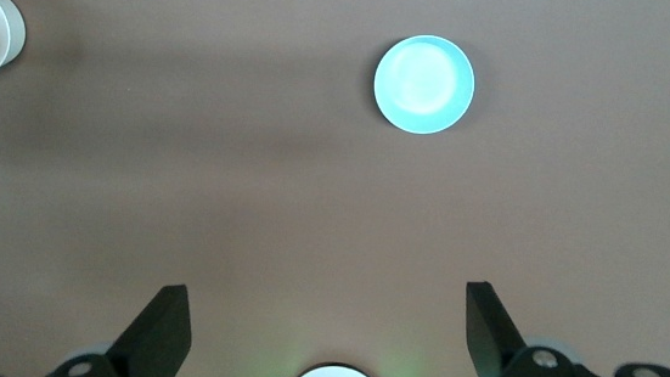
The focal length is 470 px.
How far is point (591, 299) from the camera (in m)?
0.68
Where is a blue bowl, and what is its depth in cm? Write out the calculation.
Pixel: (423, 84)
Edge pixels: (373, 85), (474, 85)
Apparent size = 474 - 373 = 101 px
Physical size: about 12.3 cm
Distance = focal length * physical size / apparent size = 470 * 12.3 / 101 = 57.2 cm
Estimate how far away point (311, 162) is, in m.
0.64
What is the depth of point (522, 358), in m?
0.11
